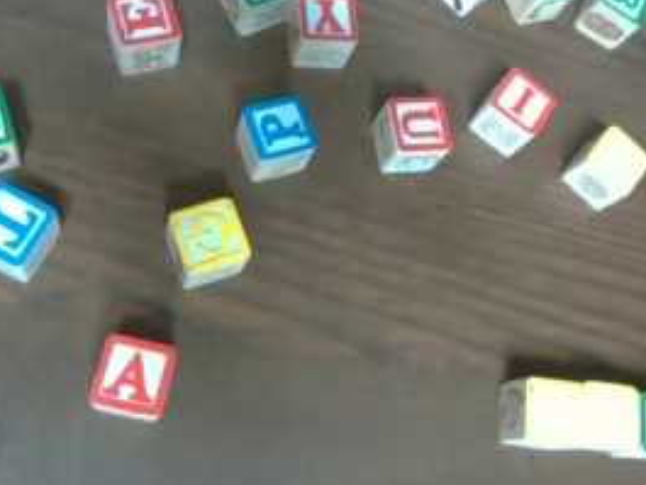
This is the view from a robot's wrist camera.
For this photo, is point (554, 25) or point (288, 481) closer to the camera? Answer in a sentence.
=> Point (288, 481) is nearer.
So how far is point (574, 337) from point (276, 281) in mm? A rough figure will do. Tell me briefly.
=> About 163 mm, straight-line.
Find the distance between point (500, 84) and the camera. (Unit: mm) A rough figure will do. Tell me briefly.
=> 420 mm from the camera.
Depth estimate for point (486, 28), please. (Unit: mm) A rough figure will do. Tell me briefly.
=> Around 465 mm.
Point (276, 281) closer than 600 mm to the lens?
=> Yes
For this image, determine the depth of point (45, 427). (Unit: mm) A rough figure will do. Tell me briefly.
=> Estimated at 353 mm.
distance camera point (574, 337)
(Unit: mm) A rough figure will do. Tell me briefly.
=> Around 424 mm.
